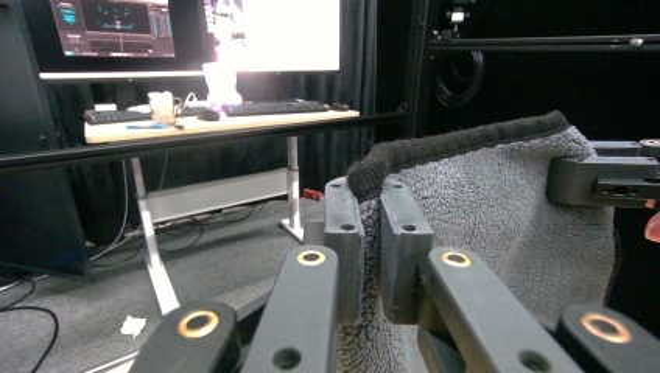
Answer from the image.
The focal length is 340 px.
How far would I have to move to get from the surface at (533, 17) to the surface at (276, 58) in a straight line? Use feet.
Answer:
3.4
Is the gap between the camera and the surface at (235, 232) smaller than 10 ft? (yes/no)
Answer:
Yes.
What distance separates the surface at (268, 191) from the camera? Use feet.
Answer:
6.1
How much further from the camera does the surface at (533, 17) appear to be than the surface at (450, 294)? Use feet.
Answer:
3.4
